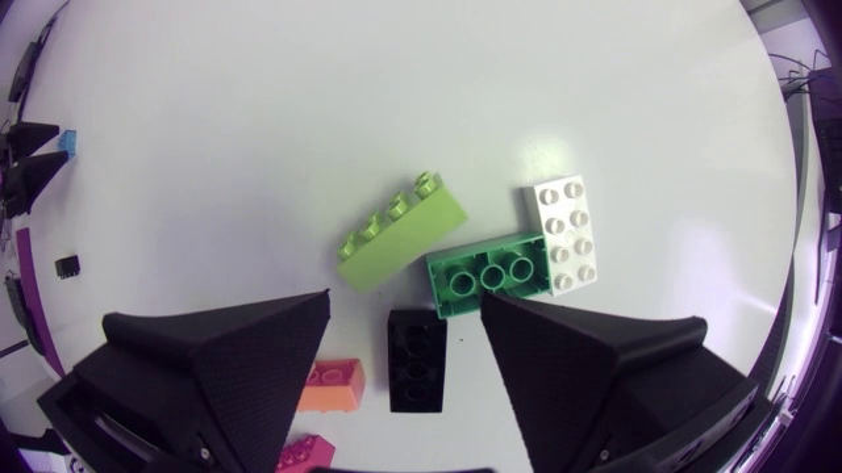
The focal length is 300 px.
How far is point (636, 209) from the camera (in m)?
0.162
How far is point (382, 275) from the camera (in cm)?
14.4
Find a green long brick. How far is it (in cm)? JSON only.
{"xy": [494, 273], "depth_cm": 15.1}
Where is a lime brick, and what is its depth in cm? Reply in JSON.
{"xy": [401, 231], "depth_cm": 13.8}
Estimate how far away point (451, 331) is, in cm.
17.2
